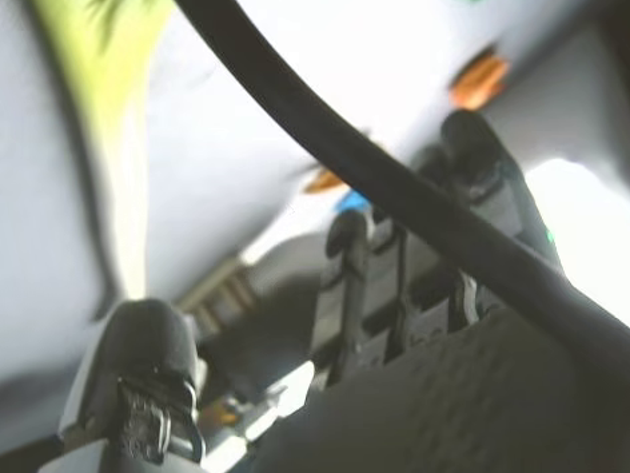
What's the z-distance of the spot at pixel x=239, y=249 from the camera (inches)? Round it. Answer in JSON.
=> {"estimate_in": 17}
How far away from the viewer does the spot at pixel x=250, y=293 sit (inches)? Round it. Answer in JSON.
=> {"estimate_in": 18}
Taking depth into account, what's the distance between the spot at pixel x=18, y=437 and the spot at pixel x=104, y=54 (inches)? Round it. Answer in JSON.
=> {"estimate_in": 27}
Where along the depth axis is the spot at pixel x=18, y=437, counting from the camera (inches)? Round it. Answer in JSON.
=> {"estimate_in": 25}
